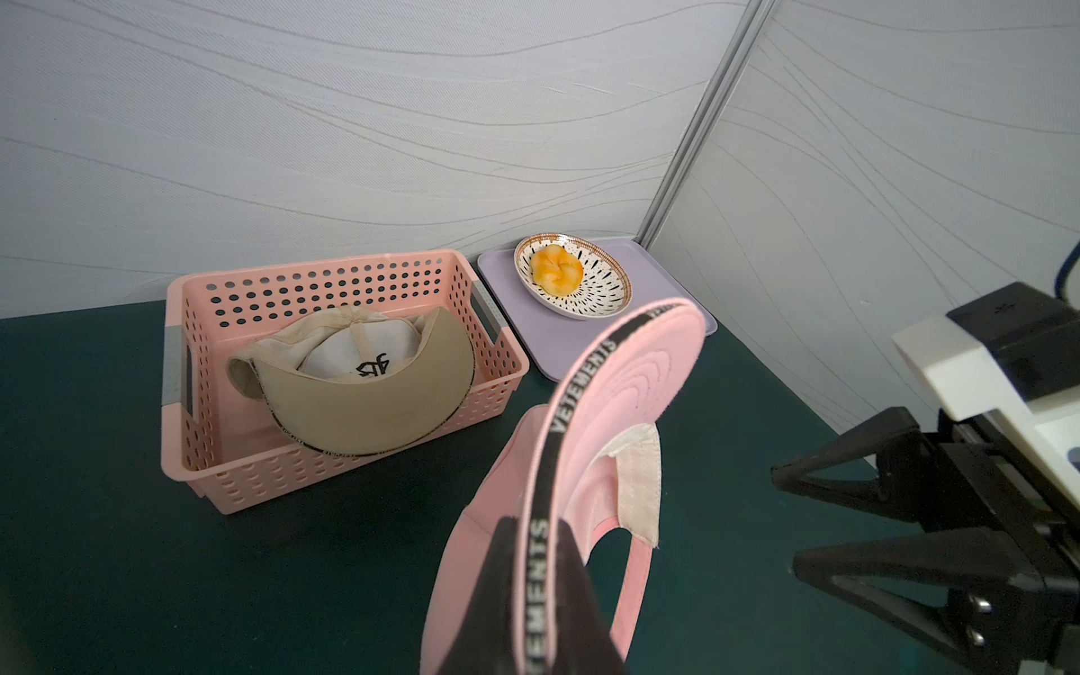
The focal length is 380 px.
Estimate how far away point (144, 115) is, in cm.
34.4
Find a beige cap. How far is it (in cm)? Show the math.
Pixel: (406, 361)
Edges: (230, 380), (472, 380)
Size in the image = 472 - 230 = 242 px
Actual size ~ 22.9 cm
Depth = focal length * actual size / size in the image = 380 * 22.9 / 242 = 36.0 cm
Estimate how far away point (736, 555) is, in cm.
40.9
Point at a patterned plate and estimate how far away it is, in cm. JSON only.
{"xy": [602, 296], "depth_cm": 63.9}
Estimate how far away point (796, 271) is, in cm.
64.6
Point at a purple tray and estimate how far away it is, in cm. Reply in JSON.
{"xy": [553, 336], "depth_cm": 55.7}
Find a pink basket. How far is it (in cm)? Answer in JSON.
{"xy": [260, 469], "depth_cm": 28.6}
